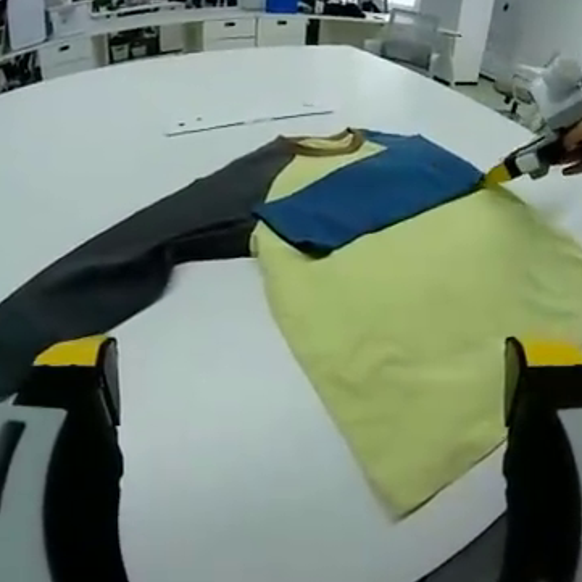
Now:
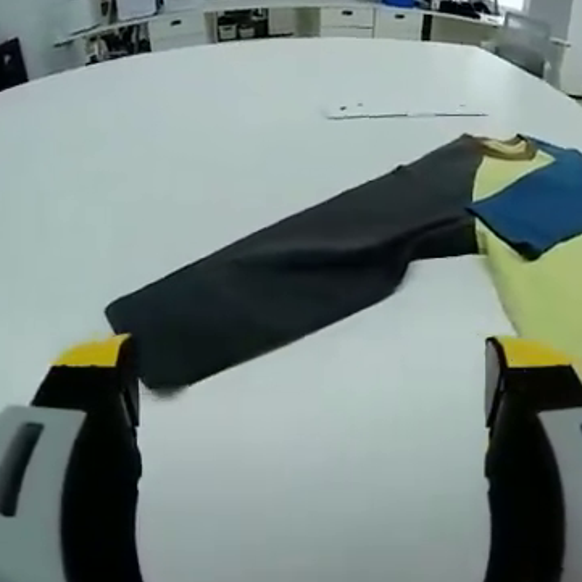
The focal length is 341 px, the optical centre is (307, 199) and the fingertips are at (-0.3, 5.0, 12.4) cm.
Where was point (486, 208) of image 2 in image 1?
[274, 209]
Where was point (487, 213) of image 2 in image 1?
[273, 214]
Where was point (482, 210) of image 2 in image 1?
[269, 211]
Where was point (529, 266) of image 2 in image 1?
[316, 264]
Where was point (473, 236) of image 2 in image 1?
[247, 239]
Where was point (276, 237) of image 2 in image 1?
[70, 259]
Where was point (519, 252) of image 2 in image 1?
[303, 251]
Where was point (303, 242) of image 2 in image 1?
[88, 261]
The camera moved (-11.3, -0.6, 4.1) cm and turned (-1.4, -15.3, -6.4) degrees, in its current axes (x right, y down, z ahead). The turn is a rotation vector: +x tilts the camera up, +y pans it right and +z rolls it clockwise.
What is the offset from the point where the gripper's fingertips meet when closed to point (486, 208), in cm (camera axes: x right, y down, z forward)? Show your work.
In image 1: (274, 209)
Lens distortion: too large to triangulate
Depth by eye ≈ 31.1 cm
Right of the camera ≈ 18.0 cm
Down from the camera ≈ 1.0 cm
Offset = (right, down, depth) − fingertips = (18.0, 1.0, 31.1) − (-0.3, 5.0, 12.4) = (18.3, -4.0, 18.7) cm
Between the fingers? no
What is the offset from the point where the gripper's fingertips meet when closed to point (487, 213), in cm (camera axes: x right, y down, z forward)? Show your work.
In image 1: (273, 214)
Lens distortion: too large to triangulate
Depth by eye ≈ 30.6 cm
Right of the camera ≈ 18.0 cm
Down from the camera ≈ 1.4 cm
Offset = (right, down, depth) − fingertips = (18.0, 1.4, 30.6) − (-0.3, 5.0, 12.4) = (18.3, -3.6, 18.2) cm
Between the fingers? no
